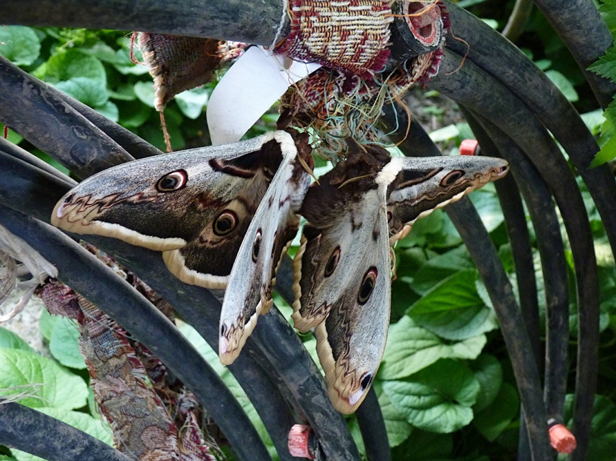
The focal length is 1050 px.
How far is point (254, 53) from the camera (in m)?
0.30
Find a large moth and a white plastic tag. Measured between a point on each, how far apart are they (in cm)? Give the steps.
Large moth: pixel (365, 252), depth ≈ 31.6 cm
White plastic tag: pixel (250, 91), depth ≈ 30.4 cm
Offset across the image ≈ 5.8 cm
Depth offset = 31.6 − 30.4 = 1.2 cm
Distance = √(offset across the image² + depth offset²) = √(5.8² + 1.2²) = 5.9 cm
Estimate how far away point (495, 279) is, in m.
0.44
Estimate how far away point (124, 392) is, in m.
0.40
